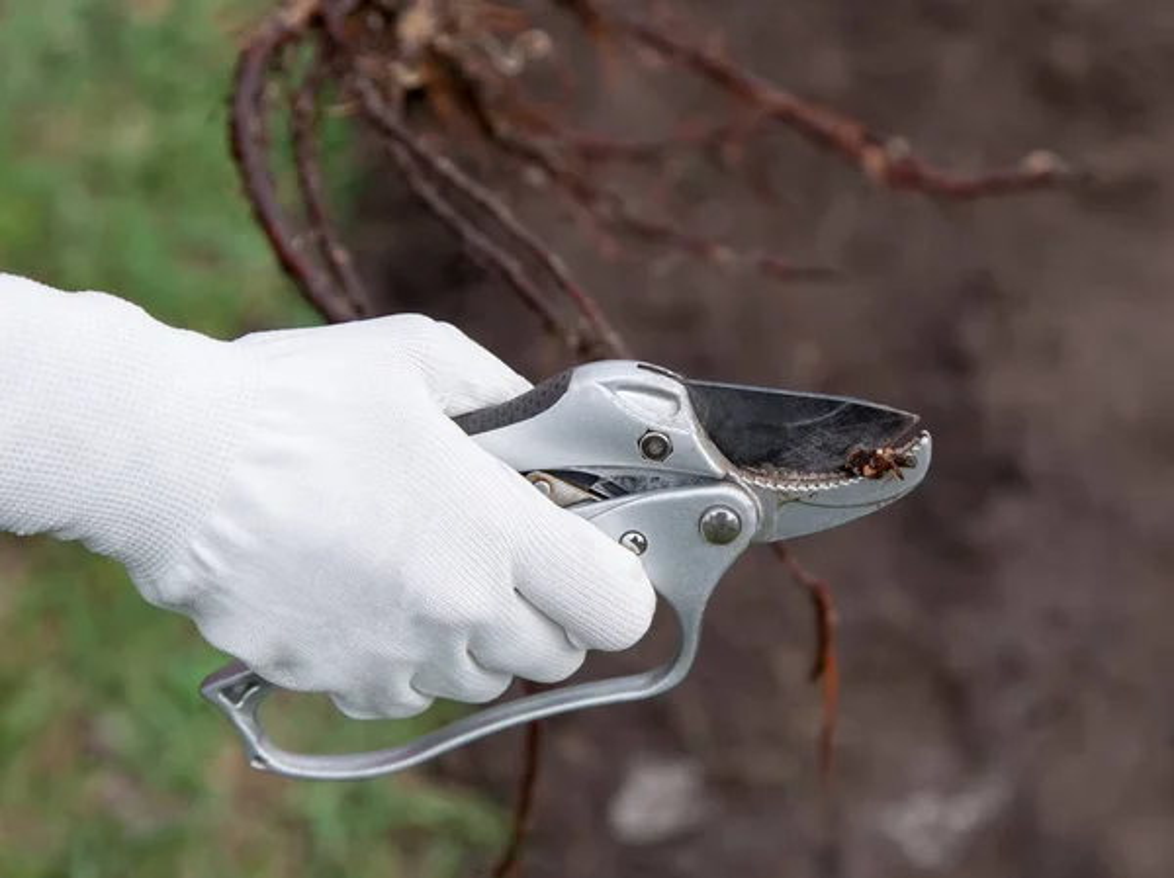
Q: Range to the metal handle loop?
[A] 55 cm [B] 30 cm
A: [A] 55 cm
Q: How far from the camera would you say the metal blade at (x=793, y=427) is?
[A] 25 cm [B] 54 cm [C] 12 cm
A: [B] 54 cm
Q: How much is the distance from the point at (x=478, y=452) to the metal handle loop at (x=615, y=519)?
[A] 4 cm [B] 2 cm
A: [A] 4 cm
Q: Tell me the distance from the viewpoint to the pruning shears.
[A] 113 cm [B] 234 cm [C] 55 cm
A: [C] 55 cm
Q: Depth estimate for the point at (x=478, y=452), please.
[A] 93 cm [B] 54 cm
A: [B] 54 cm
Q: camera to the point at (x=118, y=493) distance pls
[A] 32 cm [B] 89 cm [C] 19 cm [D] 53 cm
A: [D] 53 cm
